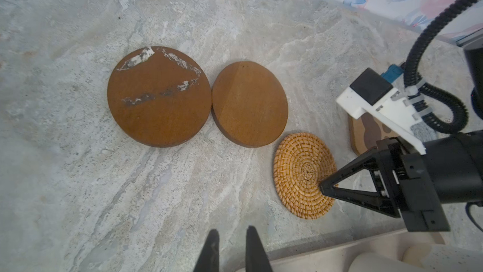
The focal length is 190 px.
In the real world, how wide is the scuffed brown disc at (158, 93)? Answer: 108 millimetres
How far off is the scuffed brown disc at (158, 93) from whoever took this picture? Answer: 212 millimetres
